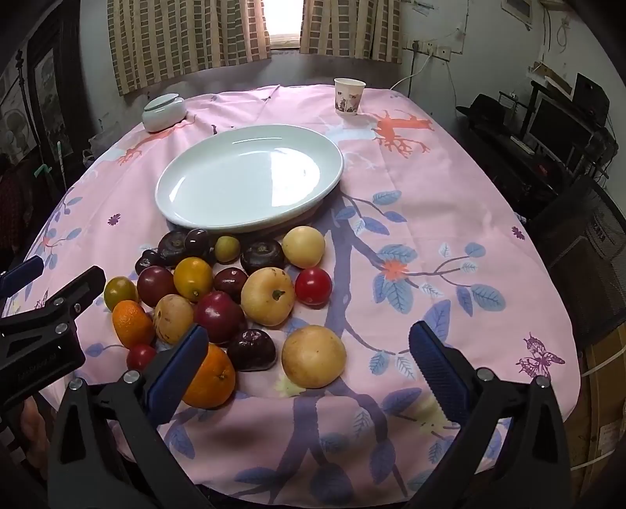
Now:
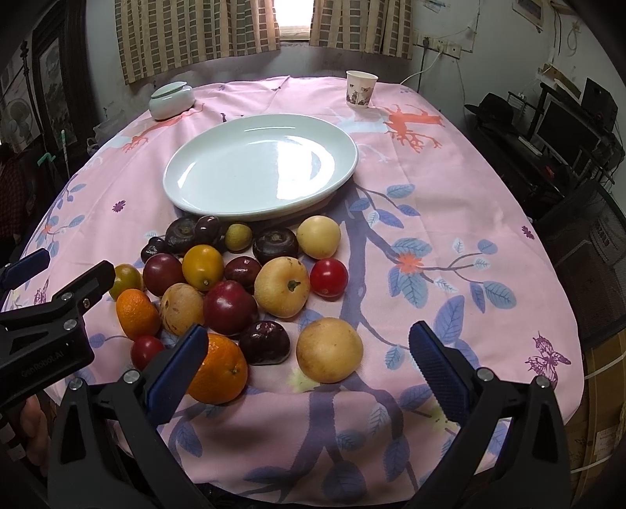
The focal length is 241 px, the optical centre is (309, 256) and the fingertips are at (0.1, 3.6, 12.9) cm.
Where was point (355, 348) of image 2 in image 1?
[337, 354]
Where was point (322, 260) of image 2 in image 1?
[307, 270]
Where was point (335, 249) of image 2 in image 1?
[320, 258]
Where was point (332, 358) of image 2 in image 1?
[315, 364]
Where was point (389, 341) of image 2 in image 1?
[373, 347]
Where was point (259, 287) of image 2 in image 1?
[245, 297]
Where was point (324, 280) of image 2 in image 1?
[308, 289]
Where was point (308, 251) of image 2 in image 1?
[293, 261]
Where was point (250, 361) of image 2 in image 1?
[238, 368]
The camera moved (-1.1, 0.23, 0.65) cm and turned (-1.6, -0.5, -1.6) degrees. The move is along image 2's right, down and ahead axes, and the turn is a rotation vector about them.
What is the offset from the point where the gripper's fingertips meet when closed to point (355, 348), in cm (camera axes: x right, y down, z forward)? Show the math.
In image 1: (337, 354)
Lens distortion: small
Without the rotation = (337, 354) rotated by (1.6, 0.5, 1.6) degrees = (336, 347)
Disparity in x = 336 − 355 = -19 px
Pixels from centre = 336 − 309 = 27 px
Depth = (focal length × move right − pixels from centre × move ahead) / disparity = (241 × (-1.1) − 27 × 0.65) / (-19) = (-265.1 − 17.55) / (-19) = -282.65 / (-19) = 14.9 cm
Right of the camera ≈ 3.0 cm
Down from the camera ≈ 6.1 cm
Offset = (right, down, depth) − fingertips = (3.0, 6.1, 14.9) − (0.1, 3.6, 12.9) = (2.9, 2.5, 2.0) cm
Between the fingers? no
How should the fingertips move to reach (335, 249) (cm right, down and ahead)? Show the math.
In image 1: (320, 258)
Lens distortion: small
Without the rotation = (320, 258) rotated by (1.6, 0.5, 1.6) degrees = (322, 252)
Disparity in x = 322 − 335 = -13 px
Pixels from centre = 322 − 309 = 13 px
Depth = (focal length × move right − pixels from centre × move ahead) / disparity = (241 × (-1.1) − 13 × 0.65) / (-13) = (-265.1 − 8.45) / (-13) = -273.55 / (-13) = 21.0 cm
Right of the camera = (x − centre x) × depth / focal length = (335 − 309) × 21.0 / 241 = 2.3 cm
Down from the camera = (y − centre y) × depth / focal length = (249 − 256) × 21.0 / 241 = -0.6 cm
Offset = (right, down, depth) − fingertips = (2.3, -0.6, 21.0) − (0.1, 3.6, 12.9) = (2.2, -4.2, 8.1) cm
Between the fingers? no
